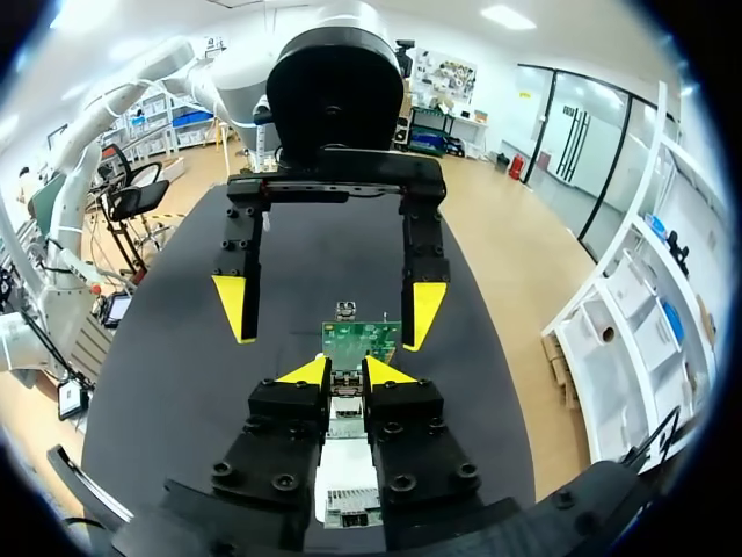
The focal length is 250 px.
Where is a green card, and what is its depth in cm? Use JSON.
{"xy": [362, 341], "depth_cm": 20.5}
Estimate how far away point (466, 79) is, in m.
2.82
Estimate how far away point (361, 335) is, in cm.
19.8
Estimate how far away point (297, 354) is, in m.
0.31
